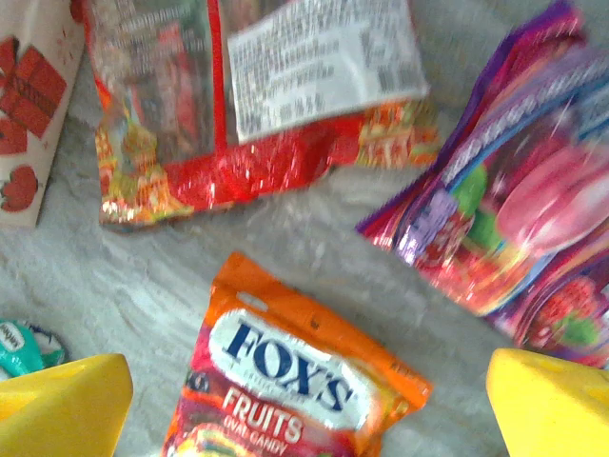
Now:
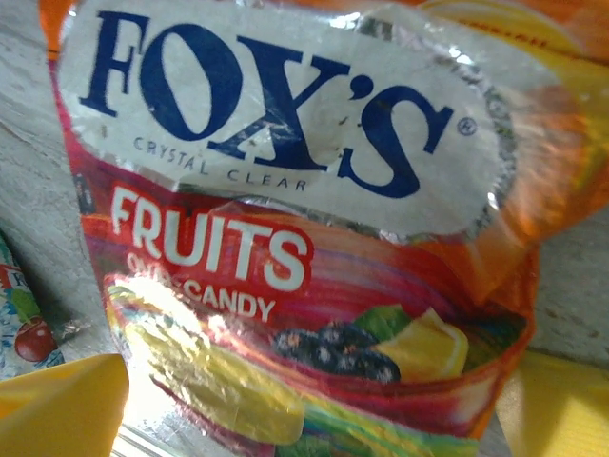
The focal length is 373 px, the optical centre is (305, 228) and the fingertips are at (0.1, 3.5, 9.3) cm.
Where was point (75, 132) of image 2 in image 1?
[212, 359]
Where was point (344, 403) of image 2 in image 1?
out of view
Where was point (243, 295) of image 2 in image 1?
[275, 441]
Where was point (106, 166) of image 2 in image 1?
[227, 379]
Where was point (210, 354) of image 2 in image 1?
out of view
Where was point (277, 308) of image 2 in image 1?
[287, 449]
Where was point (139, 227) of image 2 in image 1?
[238, 406]
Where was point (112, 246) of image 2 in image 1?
[216, 412]
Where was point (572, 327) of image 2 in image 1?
out of view
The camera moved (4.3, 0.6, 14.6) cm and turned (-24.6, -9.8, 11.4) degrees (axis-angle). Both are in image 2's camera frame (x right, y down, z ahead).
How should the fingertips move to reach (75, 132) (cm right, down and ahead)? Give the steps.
In image 1: (212, 359)
Lens distortion: small
With the camera's turn undone = (212, 359) rotated by (24.6, 9.8, -11.4) degrees = (292, 202)
Shift in x = 292 − 75 = 217 px
Pixels from centre = 292 − 305 = -13 px
Depth = (focal length × move right − pixels from centre × move ahead) ÷ shift = (373 × 4.3 − (-13) × 14.6) ÷ 217 = (1603.9 − (-189.8)) ÷ 217 = 1793.7 ÷ 217 = 8.3 cm
Right of the camera = (x − centre x) × depth ÷ focal length = (75 − 305) × 8.3 ÷ 373 = -5.1 cm
Down from the camera = (y − centre y) × depth ÷ focal length = (132 − 228) × 8.3 ÷ 373 = -2.1 cm
Offset = (right, down, depth) − fingertips = (-5.1, -2.1, 8.3) − (0.1, 3.5, 9.3) = (-5.2, -5.6, -1.0) cm
Between the fingers? no
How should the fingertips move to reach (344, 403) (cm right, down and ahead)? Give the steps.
In image 1: out of view, so can't triangulate
Depth by eye ≈ 7.8 cm
Right of the camera = (x − centre x) × depth ÷ focal length = (344 − 305) × 7.8 ÷ 373 = 0.8 cm
Down from the camera = (y − centre y) × depth ÷ focal length = (403 − 228) × 7.8 ÷ 373 = 3.7 cm
Offset = (right, down, depth) − fingertips = (0.8, 3.7, 7.8) − (0.1, 3.5, 9.3) = (0.7, 0.2, -1.5) cm
Between the fingers? yes
